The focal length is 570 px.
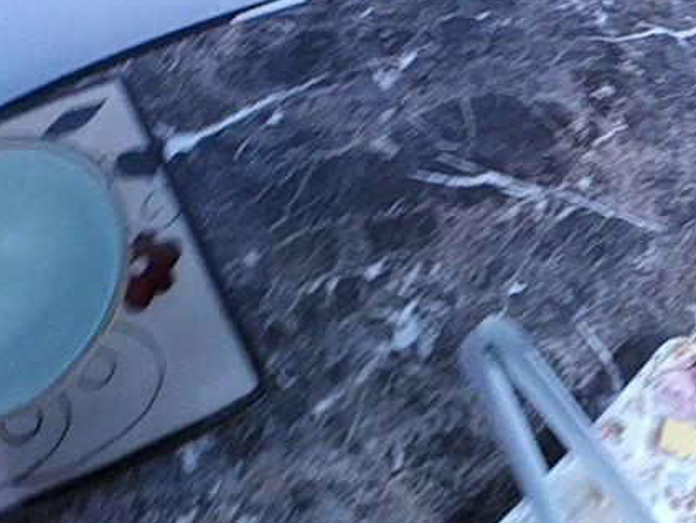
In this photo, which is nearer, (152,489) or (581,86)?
(152,489)

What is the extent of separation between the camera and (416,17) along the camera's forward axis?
1.287ft

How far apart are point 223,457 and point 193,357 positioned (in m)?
0.045

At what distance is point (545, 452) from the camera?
236 mm

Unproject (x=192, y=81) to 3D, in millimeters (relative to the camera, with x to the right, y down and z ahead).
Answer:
(-96, -112, 330)

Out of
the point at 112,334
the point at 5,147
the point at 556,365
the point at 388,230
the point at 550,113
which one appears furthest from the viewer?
the point at 550,113

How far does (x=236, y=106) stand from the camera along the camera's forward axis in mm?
323

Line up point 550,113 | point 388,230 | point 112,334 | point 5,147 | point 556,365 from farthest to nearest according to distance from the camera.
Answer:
point 550,113
point 388,230
point 556,365
point 112,334
point 5,147

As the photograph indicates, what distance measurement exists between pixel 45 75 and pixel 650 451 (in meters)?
0.427

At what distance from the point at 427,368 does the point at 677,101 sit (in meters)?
0.331

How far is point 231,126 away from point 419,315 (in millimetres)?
152

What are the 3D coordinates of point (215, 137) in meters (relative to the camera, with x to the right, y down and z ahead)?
(-0.075, -0.070, 0.309)

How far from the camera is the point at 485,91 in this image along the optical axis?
1.185 ft

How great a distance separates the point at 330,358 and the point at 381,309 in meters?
0.036

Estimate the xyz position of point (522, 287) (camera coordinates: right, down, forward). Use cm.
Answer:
(9.2, 1.3, 28.9)

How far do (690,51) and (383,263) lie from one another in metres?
0.407

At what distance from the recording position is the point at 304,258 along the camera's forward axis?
0.915 feet

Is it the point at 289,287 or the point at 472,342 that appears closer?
the point at 472,342

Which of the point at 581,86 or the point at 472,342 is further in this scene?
the point at 581,86

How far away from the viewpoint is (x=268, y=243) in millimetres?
281

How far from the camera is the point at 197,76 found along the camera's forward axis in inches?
13.07

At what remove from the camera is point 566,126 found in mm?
358

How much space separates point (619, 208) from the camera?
32.9cm
